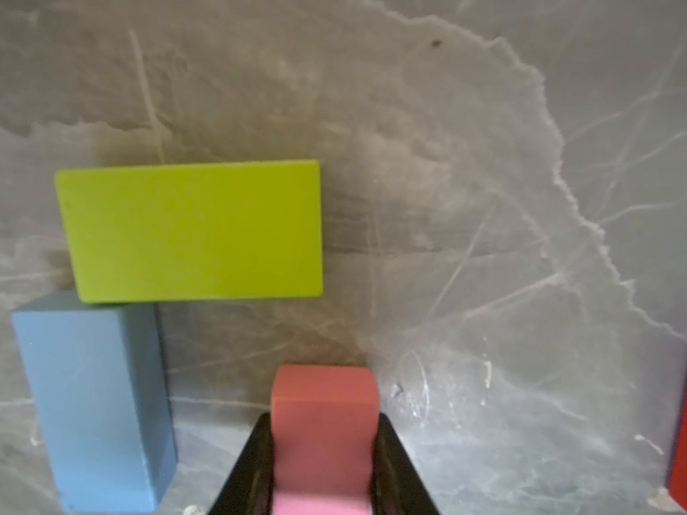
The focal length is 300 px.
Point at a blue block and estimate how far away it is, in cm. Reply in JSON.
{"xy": [93, 400], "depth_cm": 8.1}
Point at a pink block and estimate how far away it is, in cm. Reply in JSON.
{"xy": [324, 400], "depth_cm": 7.9}
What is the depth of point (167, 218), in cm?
7.0
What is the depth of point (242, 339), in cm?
9.3
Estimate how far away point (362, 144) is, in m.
0.080
